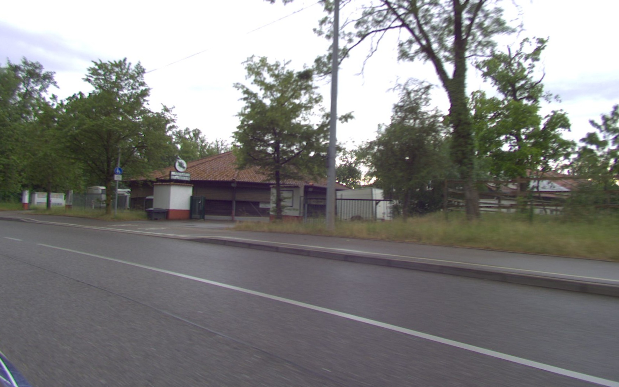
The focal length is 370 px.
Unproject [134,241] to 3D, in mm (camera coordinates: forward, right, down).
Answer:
(11126, -5347, 1414)

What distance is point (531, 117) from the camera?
27.8m

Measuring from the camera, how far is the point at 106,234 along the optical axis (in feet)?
42.7

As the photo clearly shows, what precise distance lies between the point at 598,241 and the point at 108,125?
2263cm

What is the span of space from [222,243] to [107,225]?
376 inches

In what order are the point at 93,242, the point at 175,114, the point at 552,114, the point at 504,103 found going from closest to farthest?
the point at 93,242, the point at 175,114, the point at 552,114, the point at 504,103

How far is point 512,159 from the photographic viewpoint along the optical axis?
95.5 ft

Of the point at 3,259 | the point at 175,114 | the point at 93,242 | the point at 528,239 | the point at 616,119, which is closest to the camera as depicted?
the point at 3,259

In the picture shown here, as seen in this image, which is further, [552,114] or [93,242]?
[552,114]

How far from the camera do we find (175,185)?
75.0 feet

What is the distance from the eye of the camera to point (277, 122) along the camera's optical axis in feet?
45.7

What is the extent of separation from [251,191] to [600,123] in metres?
20.0

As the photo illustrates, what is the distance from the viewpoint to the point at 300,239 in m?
10.2

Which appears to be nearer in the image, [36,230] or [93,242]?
[93,242]

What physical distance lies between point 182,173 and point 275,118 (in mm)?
12074

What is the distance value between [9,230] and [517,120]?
31783mm

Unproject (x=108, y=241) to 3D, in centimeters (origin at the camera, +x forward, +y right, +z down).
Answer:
(1094, -606, 140)

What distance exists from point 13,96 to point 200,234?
143 feet

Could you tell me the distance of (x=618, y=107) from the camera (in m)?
17.5

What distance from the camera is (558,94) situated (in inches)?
1302

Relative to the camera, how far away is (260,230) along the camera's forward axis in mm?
13855

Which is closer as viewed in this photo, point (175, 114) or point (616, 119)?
point (616, 119)

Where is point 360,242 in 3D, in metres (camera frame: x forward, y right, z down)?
(9.76, 1.35, 1.26)
